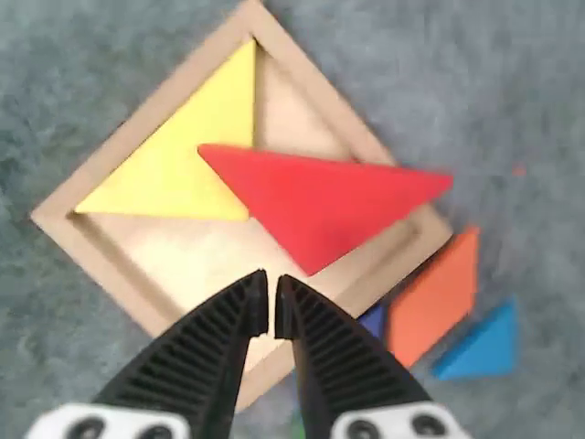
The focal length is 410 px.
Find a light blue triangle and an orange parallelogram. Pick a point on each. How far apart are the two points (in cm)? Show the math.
Light blue triangle: pixel (484, 346), depth ~ 18.1 cm
Orange parallelogram: pixel (434, 296), depth ~ 17.5 cm
Difference in the image plane ~ 3.3 cm
Depth difference = 18.1 - 17.5 = 0.6 cm
Total distance = sqrt(difference in the image plane**2 + depth difference**2) = sqrt(3.3**2 + 0.6**2) = 3.4 cm
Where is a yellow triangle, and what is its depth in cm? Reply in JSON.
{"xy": [184, 155], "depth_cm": 15.9}
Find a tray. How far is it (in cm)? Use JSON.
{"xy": [101, 261], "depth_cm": 16.5}
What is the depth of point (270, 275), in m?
0.176
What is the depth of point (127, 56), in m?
0.160
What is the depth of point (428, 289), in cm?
17.4
